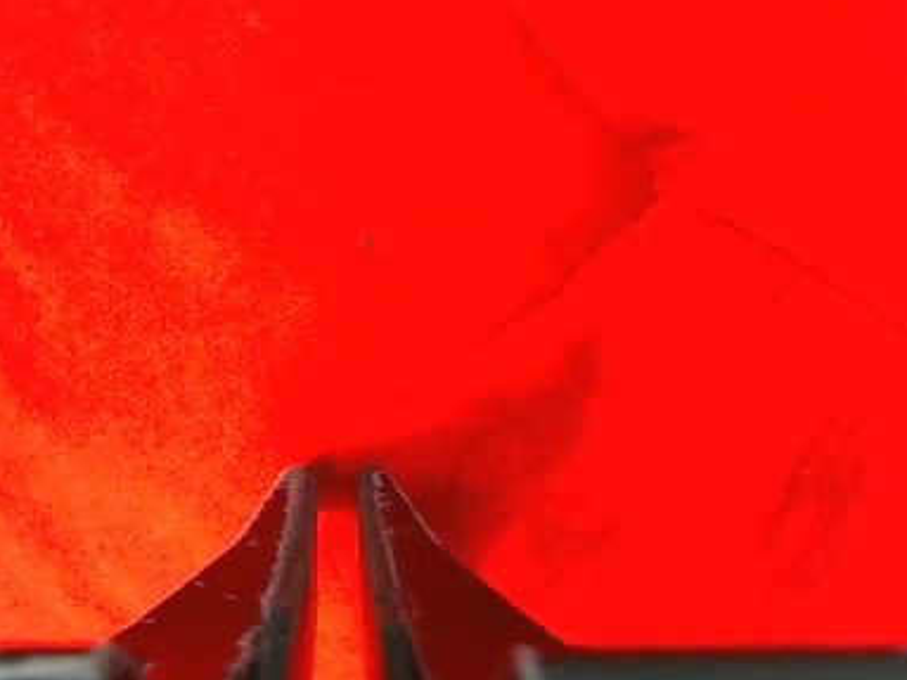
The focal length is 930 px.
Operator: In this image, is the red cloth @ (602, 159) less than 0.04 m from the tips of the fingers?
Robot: No
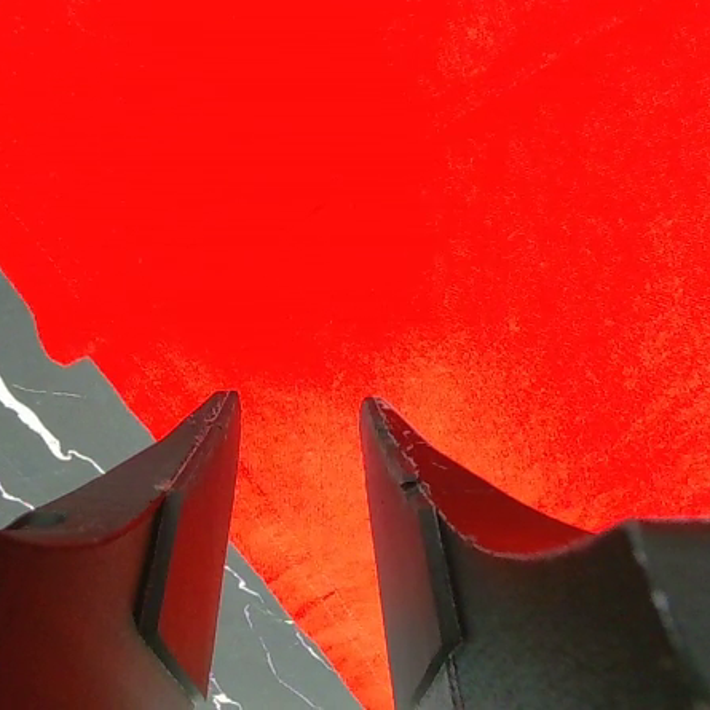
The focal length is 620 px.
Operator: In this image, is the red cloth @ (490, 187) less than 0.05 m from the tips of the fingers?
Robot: No
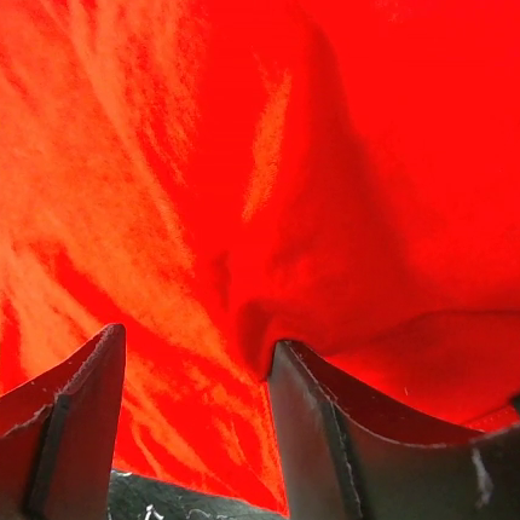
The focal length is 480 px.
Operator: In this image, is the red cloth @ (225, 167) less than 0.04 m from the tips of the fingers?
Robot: No
